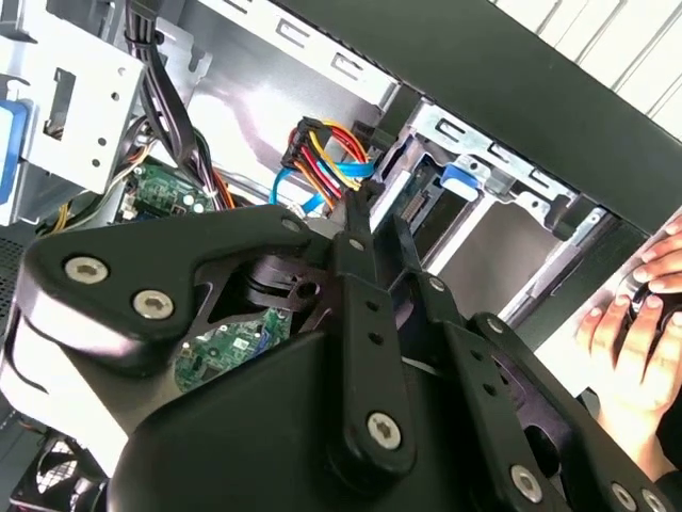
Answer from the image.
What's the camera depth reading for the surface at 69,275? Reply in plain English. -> About 0.065 m.
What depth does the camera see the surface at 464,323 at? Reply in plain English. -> Around 0.118 m.
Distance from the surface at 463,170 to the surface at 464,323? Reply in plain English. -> Approximately 0.090 m.
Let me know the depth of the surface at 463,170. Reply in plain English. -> It's roughly 0.186 m from the lens.
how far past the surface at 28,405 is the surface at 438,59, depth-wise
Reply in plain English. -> My estimate is 0.072 m.
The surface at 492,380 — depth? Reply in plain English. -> Looks like 0.088 m.
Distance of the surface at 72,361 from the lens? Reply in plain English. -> About 0.065 m.
